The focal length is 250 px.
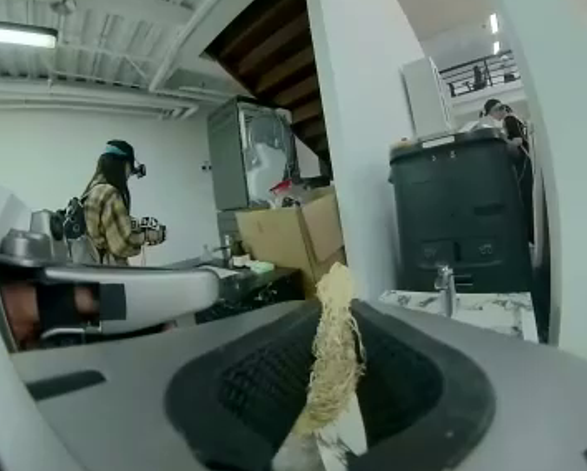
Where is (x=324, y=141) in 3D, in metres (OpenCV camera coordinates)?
(0.369, -1.166, 2.967)

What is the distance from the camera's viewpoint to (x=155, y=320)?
0.14 meters

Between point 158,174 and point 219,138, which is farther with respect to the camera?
point 158,174

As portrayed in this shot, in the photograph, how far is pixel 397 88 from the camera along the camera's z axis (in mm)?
1636

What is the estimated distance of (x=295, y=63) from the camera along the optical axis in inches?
76.56

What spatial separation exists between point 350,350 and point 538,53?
0.79m

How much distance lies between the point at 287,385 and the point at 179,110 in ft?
12.03

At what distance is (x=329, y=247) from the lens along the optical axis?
3.711 ft

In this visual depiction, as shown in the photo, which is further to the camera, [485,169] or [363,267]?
[363,267]

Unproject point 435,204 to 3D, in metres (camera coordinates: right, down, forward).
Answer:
(0.578, -0.108, 0.923)

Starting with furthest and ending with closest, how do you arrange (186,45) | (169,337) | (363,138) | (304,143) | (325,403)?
(304,143) > (186,45) > (363,138) > (325,403) > (169,337)

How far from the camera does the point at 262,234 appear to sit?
1268 millimetres

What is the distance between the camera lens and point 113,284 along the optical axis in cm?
12.5

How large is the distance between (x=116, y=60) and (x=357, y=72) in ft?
8.71

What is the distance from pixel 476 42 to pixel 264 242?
5790 millimetres

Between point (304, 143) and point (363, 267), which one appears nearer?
point (363, 267)

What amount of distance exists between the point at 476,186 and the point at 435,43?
16.006ft

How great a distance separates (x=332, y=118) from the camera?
1.08m

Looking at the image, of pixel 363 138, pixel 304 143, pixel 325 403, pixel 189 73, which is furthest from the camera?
pixel 304 143

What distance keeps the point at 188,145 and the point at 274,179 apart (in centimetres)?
214.6

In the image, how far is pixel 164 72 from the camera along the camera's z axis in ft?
6.91

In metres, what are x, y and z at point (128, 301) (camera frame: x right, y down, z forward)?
(-0.090, 0.039, 0.132)

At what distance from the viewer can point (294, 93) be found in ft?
7.58
